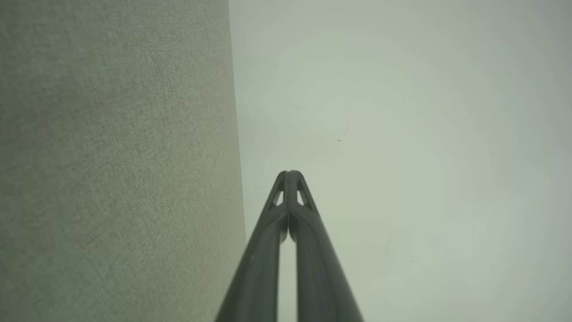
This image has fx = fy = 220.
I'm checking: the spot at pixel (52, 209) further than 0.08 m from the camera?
Yep.
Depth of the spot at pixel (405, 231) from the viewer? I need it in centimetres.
Around 68.6 cm.
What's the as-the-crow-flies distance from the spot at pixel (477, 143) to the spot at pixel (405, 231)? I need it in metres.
0.330 m
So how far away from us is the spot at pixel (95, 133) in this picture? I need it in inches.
It's 4.5 in away.
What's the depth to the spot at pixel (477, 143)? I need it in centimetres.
Looks like 53.7 cm.
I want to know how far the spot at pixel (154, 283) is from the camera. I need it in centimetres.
It's about 18.0 cm away.
